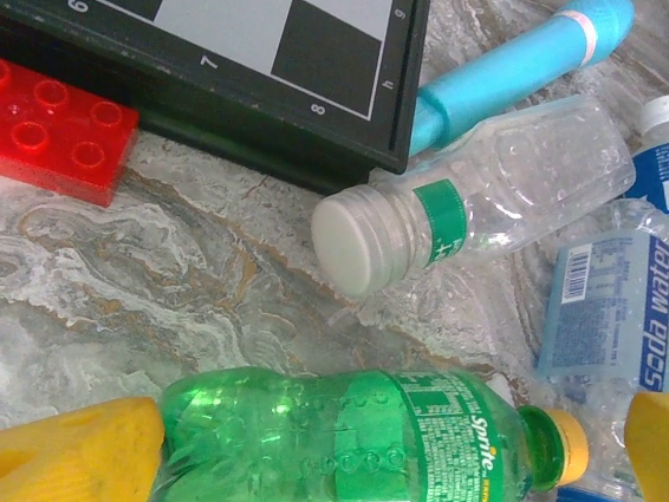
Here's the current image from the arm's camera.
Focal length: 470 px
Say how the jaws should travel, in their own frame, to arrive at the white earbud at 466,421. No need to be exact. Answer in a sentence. I'd need a view that shows the white earbud, and this one doesn't.
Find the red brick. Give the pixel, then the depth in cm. 59,129, 15 cm
